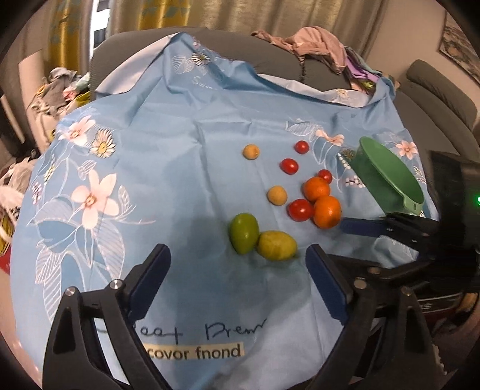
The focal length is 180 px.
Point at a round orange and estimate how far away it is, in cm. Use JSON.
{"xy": [327, 214], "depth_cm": 22.0}
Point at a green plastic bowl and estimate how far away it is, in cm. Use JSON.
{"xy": [385, 176], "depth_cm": 23.7}
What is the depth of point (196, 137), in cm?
26.1
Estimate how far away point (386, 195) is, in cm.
24.6
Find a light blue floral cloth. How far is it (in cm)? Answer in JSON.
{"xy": [142, 167], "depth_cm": 23.7}
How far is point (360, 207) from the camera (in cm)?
26.8
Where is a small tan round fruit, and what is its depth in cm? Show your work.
Position in the image: (277, 195)
Opposite edges: (270, 188), (285, 203)
Size in the image = √((285 - 270)² + (203 - 188)²) = 21 px
Actual size ≈ 2.8 cm
Depth = focal length · actual size / size in the image = 180 · 2.8 / 21 = 24.0 cm
